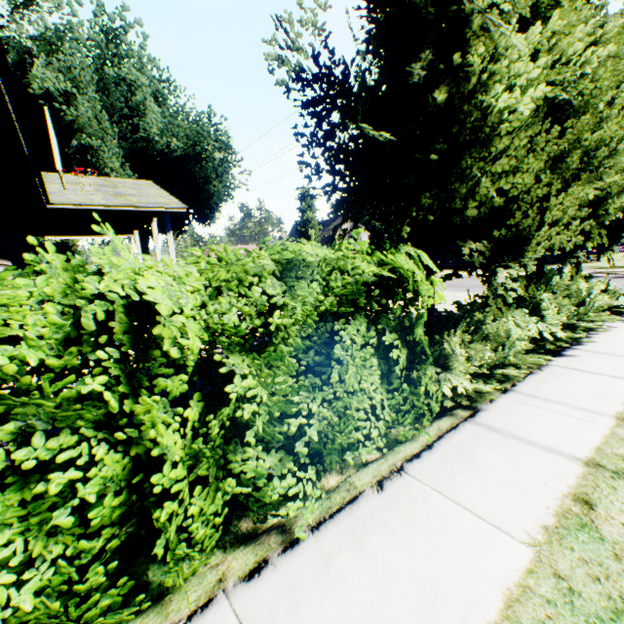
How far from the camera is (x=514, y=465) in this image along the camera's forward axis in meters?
3.01

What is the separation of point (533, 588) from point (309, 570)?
1.40 m

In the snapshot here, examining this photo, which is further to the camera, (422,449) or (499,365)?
(499,365)

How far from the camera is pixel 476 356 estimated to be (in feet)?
14.5

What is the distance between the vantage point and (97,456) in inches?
66.6

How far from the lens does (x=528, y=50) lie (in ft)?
12.1

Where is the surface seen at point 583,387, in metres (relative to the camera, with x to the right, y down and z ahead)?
(3.89, 1.08, 4.47)

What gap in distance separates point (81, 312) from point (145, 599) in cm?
201

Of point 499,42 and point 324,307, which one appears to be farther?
point 499,42

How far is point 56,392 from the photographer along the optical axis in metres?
1.83

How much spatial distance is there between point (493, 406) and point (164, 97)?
36784 mm

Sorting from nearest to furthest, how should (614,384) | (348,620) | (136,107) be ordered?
(348,620)
(614,384)
(136,107)

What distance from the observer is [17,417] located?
4.98 ft

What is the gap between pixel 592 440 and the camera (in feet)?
10.8

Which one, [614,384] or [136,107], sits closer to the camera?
[614,384]

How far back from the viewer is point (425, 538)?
7.59ft

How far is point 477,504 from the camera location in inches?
102

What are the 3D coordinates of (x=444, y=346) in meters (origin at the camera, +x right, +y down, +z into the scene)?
(1.75, 0.46, 4.14)

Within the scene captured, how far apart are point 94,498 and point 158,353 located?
812mm

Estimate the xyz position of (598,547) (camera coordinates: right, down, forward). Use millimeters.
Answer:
(1967, 1618, 2145)

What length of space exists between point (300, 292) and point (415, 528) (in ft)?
6.63

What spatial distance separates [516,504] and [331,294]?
7.55 ft

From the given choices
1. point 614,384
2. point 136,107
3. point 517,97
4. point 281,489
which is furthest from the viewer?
point 136,107
